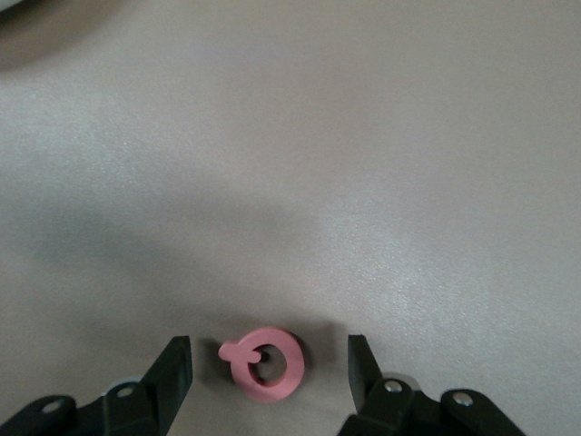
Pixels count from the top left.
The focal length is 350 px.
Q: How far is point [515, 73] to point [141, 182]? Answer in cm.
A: approximately 19.8 cm
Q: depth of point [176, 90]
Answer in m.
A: approximately 0.172 m
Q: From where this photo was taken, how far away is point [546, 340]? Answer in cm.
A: approximately 17.1 cm
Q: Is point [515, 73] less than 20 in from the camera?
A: yes
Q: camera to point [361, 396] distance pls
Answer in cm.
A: approximately 12.2 cm
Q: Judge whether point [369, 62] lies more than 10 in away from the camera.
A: no
